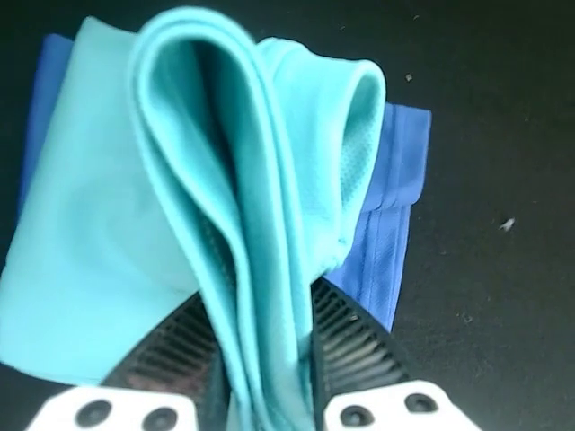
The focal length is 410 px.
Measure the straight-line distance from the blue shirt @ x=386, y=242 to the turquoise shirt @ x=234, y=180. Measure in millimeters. Approx. 139 millimeters.
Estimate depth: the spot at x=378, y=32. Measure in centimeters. Approx. 23.5 centimeters.
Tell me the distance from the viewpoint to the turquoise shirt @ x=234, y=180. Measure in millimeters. Approx. 107 millimeters.
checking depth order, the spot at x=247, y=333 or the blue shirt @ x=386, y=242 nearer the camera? The spot at x=247, y=333.
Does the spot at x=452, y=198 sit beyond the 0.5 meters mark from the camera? No.
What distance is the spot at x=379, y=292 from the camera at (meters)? Approx. 0.226 meters.
